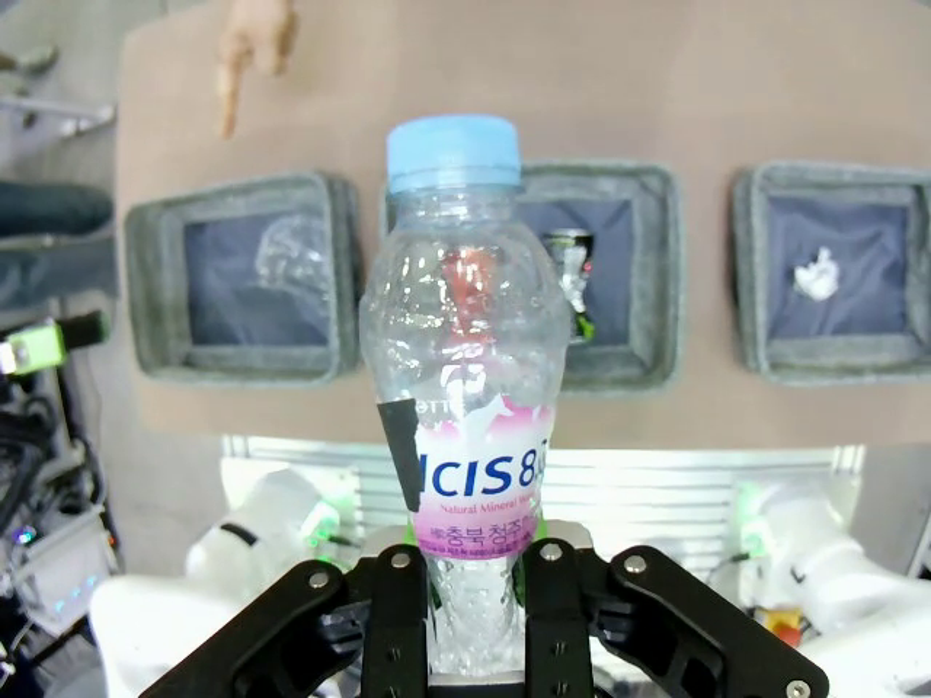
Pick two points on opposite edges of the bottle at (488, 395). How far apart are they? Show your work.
Physical size ≈ 3.4 cm
Opposite edges: (378, 395), (556, 395)
Apparent size = 556 - 378 = 178 px
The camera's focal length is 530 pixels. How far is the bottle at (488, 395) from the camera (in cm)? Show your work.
Depth = focal length * physical size / apparent size = 530 * 3.4 / 178 = 10.1 cm
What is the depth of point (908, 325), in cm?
48.6
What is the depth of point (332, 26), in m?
0.530
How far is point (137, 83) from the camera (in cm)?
58.0
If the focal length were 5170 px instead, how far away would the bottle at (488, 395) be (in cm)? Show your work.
Depth = focal length * physical size / apparent size = 5170 * 3.4 / 178 = 98.8 cm
